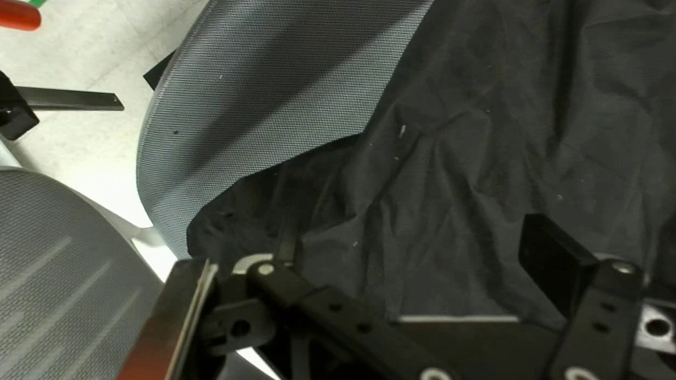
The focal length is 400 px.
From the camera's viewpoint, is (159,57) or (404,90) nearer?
(404,90)

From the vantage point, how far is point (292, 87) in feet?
1.27

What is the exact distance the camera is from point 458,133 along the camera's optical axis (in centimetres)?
21.8

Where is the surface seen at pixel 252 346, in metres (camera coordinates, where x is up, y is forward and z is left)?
(-0.042, 0.108, 0.023)

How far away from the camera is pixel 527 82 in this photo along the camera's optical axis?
8.25 inches

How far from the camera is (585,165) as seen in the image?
0.695 feet

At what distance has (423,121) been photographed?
22.0 centimetres

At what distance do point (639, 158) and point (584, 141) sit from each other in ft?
0.10

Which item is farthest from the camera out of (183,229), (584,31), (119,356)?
(183,229)

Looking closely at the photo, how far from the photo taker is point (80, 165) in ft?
3.10

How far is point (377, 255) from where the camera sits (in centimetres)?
23.6

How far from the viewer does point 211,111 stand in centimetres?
40.0

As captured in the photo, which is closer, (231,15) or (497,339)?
(497,339)

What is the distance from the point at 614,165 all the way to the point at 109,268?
0.39 metres

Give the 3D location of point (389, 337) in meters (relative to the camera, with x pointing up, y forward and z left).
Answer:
(-0.029, 0.079, -0.010)

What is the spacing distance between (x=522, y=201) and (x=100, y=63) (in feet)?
3.16

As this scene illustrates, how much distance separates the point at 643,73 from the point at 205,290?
0.725ft

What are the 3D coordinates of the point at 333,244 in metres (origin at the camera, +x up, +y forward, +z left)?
(-0.031, 0.232, 0.003)

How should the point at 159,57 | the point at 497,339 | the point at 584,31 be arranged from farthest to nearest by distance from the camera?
the point at 159,57, the point at 584,31, the point at 497,339

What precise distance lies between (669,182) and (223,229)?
29.4 cm

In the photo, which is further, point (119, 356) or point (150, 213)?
point (150, 213)

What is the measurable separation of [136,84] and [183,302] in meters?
0.94

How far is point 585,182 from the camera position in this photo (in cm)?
21.4
